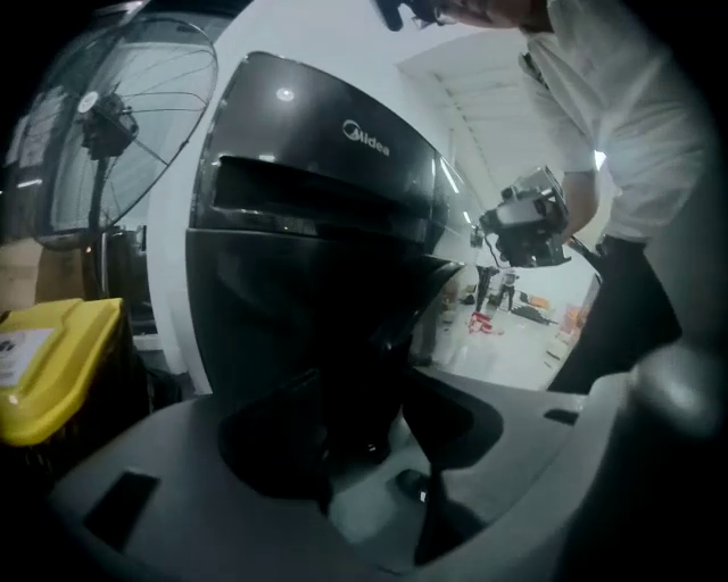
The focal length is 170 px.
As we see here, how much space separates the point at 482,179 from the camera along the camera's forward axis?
2741mm

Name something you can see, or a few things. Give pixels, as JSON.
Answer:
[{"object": "pedestal fan", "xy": [113, 124]}]

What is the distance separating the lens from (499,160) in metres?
2.133
